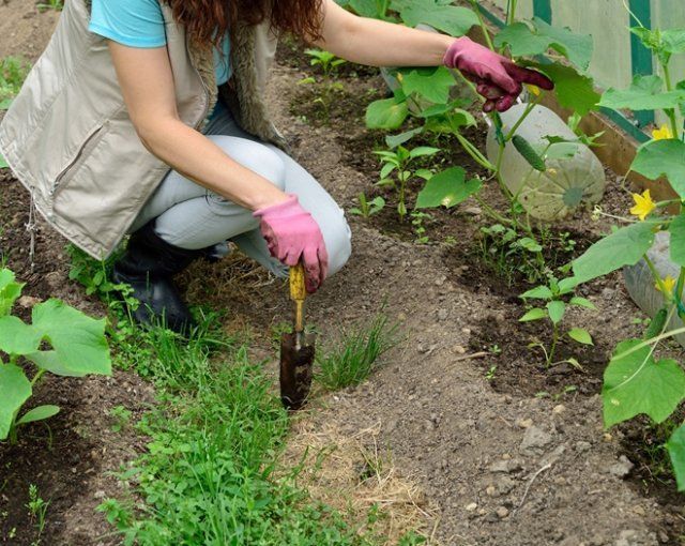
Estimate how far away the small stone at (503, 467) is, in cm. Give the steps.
Opposite edges: (488, 468), (521, 465)
True size ≈ 7.6 cm
Size in the image = √((521 − 488)² + (468 − 465)²) = 33 px
Focal length ≈ 1110 px
Distance = focal length × true size / size in the image = 1110 × 7.6 / 33 = 255.6 cm
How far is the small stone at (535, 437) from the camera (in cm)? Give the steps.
Opposite edges: (522, 438), (551, 438)
True size ≈ 6.6 cm
Size in the image = 551 − 522 = 29 px
Distance = focal length × true size / size in the image = 1110 × 6.6 / 29 = 252.6 cm
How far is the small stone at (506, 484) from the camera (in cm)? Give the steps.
Opposite edges: (495, 485), (515, 485)
True size ≈ 4.5 cm
Size in the image = 515 − 495 = 20 px
Distance = focal length × true size / size in the image = 1110 × 4.5 / 20 = 249.8 cm
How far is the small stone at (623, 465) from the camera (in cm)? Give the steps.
Opposite edges: (611, 475), (628, 458)
True size ≈ 5.1 cm
Size in the image = √((628 − 611)² + (475 − 458)²) = 24 px
Distance = focal length × true size / size in the image = 1110 × 5.1 / 24 = 235.9 cm
